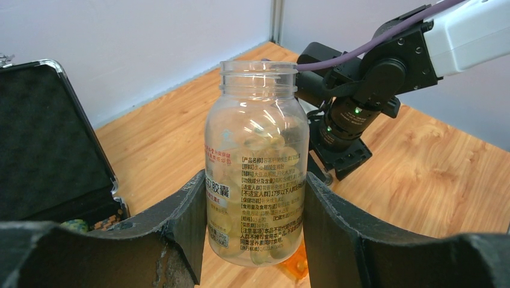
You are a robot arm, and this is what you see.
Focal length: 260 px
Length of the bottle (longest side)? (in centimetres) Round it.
9
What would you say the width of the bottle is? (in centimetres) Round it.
5
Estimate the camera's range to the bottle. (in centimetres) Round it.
11
